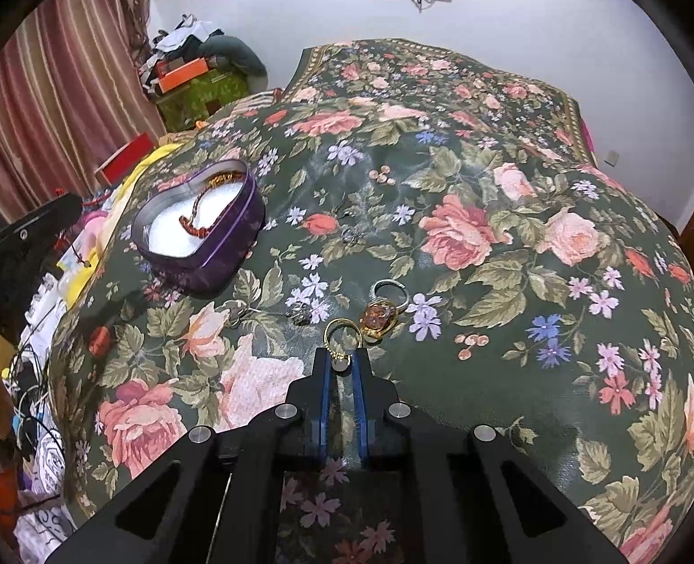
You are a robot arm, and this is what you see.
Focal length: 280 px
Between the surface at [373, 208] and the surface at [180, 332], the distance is 14 cm.
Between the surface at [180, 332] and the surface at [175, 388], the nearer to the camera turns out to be the surface at [175, 388].
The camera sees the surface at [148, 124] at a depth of 118 cm.
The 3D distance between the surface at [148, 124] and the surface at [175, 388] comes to 189 cm.
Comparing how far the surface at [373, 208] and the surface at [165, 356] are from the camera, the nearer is the surface at [165, 356].
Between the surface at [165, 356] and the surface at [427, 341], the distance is 14 cm.
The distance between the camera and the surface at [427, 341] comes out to 12 cm.
